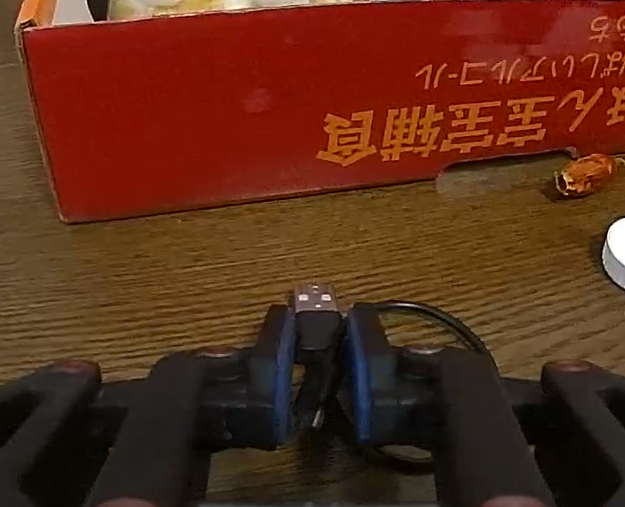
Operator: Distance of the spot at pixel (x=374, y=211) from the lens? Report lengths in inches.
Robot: 8.8
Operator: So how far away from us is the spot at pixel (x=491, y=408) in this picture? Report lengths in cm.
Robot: 8.4
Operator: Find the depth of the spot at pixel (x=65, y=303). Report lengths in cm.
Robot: 18.9
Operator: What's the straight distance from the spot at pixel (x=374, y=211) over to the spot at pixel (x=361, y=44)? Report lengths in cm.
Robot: 5.9
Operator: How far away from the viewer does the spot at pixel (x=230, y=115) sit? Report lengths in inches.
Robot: 7.7
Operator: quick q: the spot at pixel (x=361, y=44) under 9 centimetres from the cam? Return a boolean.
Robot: False
